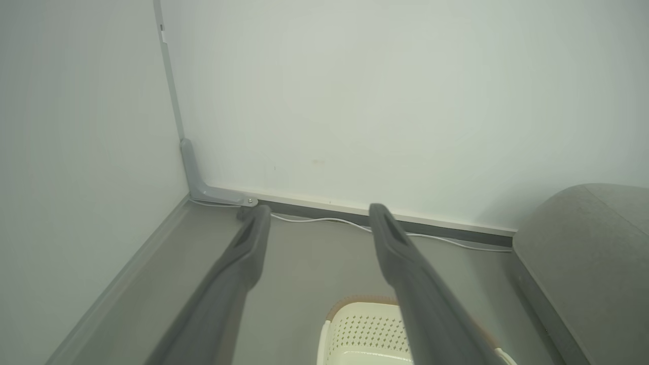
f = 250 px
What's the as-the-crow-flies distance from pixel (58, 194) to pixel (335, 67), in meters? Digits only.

0.576

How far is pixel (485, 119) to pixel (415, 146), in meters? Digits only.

0.179

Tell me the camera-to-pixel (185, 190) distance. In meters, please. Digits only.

0.746

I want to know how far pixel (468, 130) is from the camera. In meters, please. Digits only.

0.634

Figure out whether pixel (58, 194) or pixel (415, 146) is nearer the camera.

pixel (58, 194)

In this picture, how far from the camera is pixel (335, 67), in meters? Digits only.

0.578

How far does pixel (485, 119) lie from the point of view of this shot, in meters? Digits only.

0.615

